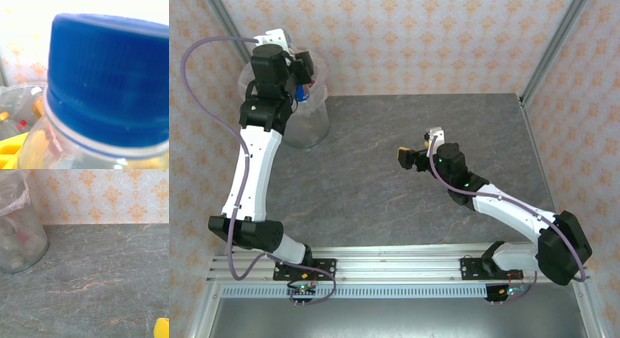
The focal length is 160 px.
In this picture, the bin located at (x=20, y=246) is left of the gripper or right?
Left.
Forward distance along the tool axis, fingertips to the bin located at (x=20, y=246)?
38.1cm.
